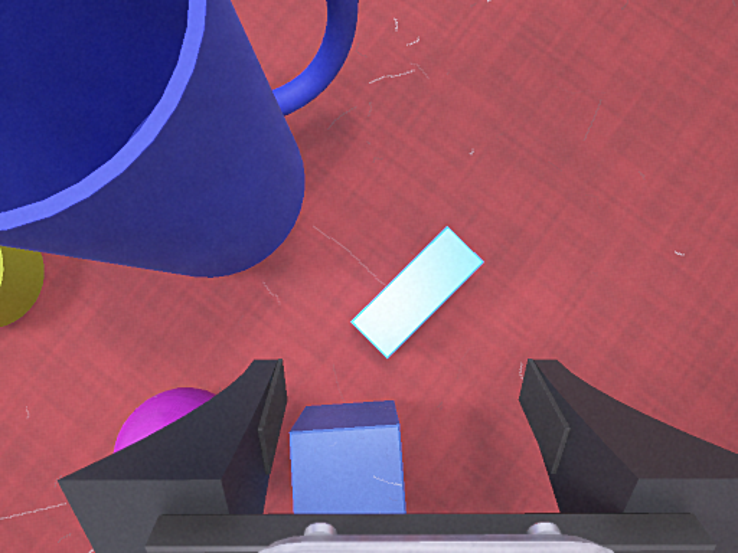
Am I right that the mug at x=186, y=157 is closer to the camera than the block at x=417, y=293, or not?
Yes
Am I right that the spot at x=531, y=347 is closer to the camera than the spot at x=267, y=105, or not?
No
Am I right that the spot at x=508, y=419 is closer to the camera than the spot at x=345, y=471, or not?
No
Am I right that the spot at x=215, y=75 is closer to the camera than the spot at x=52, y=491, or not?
Yes
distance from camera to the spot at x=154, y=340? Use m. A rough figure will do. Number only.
0.18
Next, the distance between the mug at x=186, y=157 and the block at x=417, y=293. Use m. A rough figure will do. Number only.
0.10
